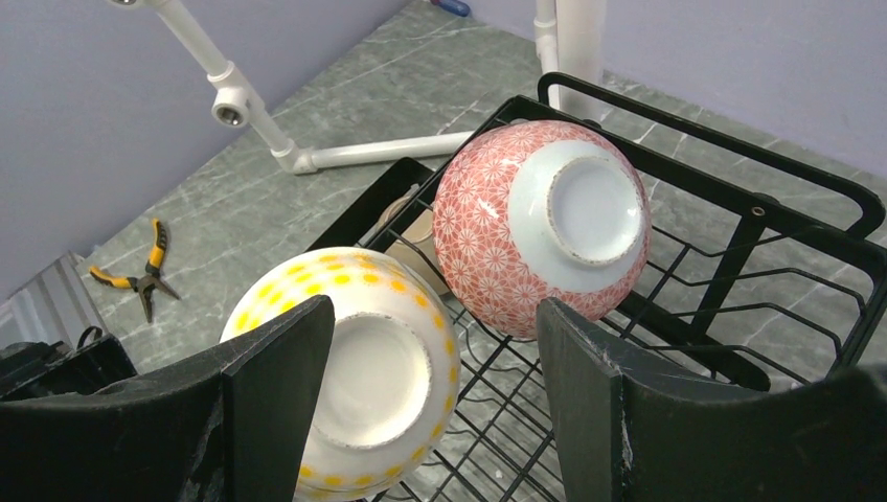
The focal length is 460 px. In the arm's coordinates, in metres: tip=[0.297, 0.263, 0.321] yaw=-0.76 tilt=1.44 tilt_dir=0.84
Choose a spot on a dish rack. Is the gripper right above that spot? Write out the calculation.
Dish rack: at (494, 459)
Going straight down, the gripper lands at: (521, 452)
Gap right in the picture ≈ -0.026 m
Gap up in the picture ≈ -0.004 m
Picture right, in the arm's axes = (cos(yaw), sin(yaw)) = (cos(-0.76), sin(-0.76)) = (0.725, -0.689)
Picture up, in the arm's axes = (-sin(yaw), cos(yaw)) = (0.689, 0.725)
Move = gap right * picture right + gap up * picture up = -0.026 * (0.725, -0.689) + (-0.004) * (0.689, 0.725) = (-0.022, 0.015) m
New position = tip + move = (0.297, 0.263) + (-0.022, 0.015) = (0.275, 0.278) m
Distance to move = sqrt((-0.022)^2 + 0.015^2) = 0.027 m
Lined up (within 0.02 m)? 0.027 >= 0.02, so no
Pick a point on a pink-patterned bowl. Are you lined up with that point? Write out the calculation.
Pink-patterned bowl: at (540, 203)
Going straight down, the gripper lands at: (521, 452)
Gap right in the picture ≈ 0.038 m
Gap up in the picture ≈ 0.054 m
Picture right, in the arm's axes = (cos(yaw), sin(yaw)) = (cos(-0.76), sin(-0.76)) = (0.725, -0.689)
Picture up, in the arm's axes = (-sin(yaw), cos(yaw)) = (0.689, 0.725)
Move = gap right * picture right + gap up * picture up = 0.038 * (0.725, -0.689) + 0.054 * (0.689, 0.725) = (0.065, 0.013) m
New position = tip + move = (0.297, 0.263) + (0.065, 0.013) = (0.362, 0.276) m
Distance to move = sqrt(0.065^2 + 0.013^2) = 0.066 m
Lined up (within 0.02 m)? 0.066 >= 0.02, so no
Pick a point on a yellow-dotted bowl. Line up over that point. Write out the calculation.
Yellow-dotted bowl: at (389, 387)
Going straight down, the gripper lands at: (521, 452)
Gap right in the picture ≈ -0.030 m
Gap up in the picture ≈ -0.013 m (as if seen from straight overhead; perspective puts the point's pixel above the landing spot)
Picture right, in the arm's axes = (cos(yaw), sin(yaw)) = (cos(-0.76), sin(-0.76)) = (0.725, -0.689)
Picture up, in the arm's axes = (-sin(yaw), cos(yaw)) = (0.689, 0.725)
Move = gap right * picture right + gap up * picture up = -0.030 * (0.725, -0.689) + (-0.013) * (0.689, 0.725) = (-0.031, 0.011) m
New position = tip + move = (0.297, 0.263) + (-0.031, 0.011) = (0.266, 0.274) m
Distance to move = sqrt((-0.031)^2 + 0.011^2) = 0.033 m
Lined up before the move (within 0.02 m)? 0.033 >= 0.02, so no
